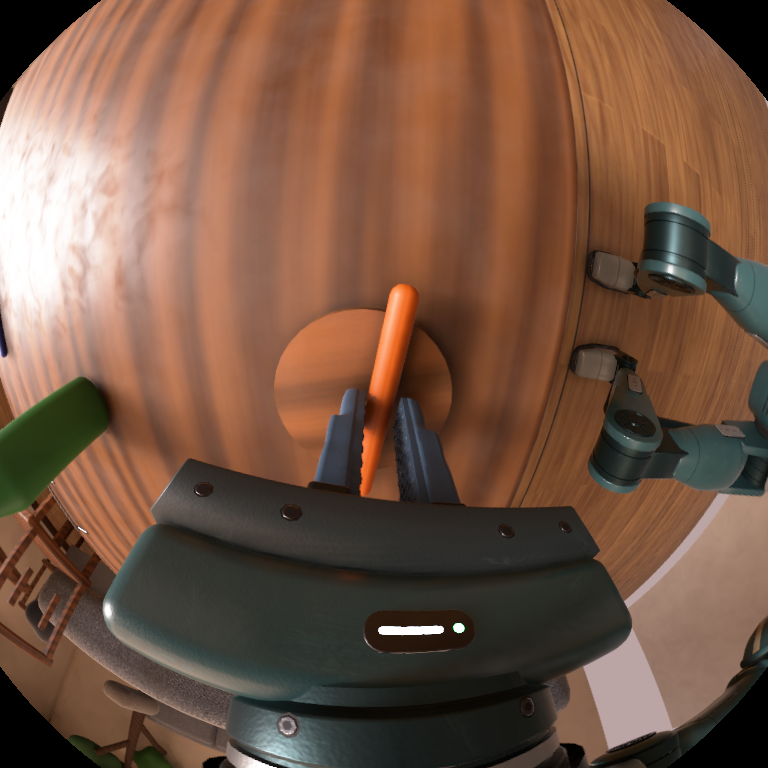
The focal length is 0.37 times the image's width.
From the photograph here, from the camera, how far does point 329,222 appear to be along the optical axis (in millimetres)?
126

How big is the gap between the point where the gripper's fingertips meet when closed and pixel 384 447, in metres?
0.030

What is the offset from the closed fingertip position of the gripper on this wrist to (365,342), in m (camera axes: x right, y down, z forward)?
(-0.007, -0.035, -0.008)

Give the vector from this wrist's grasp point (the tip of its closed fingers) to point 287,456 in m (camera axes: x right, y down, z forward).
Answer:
(-0.063, 0.035, 0.030)

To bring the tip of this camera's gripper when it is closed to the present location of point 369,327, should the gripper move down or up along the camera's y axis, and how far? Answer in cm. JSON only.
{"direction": "up", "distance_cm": 4.2}

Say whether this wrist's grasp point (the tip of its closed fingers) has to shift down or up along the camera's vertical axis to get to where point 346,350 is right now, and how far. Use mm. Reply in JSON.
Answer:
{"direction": "up", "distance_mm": 31}

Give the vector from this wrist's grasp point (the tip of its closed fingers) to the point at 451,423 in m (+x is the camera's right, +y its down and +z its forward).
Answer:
(0.044, 0.011, 0.022)

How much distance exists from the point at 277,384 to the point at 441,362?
0.090 metres

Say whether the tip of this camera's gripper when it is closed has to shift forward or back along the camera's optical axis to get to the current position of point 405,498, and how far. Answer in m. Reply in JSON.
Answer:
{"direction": "back", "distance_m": 0.054}

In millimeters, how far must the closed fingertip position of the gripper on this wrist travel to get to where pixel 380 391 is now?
15

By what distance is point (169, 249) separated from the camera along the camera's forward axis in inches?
4.85

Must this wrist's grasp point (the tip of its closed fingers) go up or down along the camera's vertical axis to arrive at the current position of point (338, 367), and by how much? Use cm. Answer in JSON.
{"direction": "up", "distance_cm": 2.2}

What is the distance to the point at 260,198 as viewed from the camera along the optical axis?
11.8 centimetres

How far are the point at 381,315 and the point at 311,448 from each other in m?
0.091

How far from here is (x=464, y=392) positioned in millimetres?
166

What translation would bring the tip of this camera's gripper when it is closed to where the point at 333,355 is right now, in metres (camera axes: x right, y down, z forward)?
(-0.024, -0.029, -0.006)

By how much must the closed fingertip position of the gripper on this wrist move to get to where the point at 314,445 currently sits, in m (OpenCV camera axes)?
(-0.040, 0.024, 0.017)

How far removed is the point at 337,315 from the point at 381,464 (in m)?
0.095

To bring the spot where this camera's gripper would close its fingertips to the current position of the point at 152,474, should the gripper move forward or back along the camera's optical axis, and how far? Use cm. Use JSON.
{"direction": "forward", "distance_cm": 4.1}

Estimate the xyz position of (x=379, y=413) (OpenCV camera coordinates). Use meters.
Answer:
(-0.002, 0.015, 0.146)
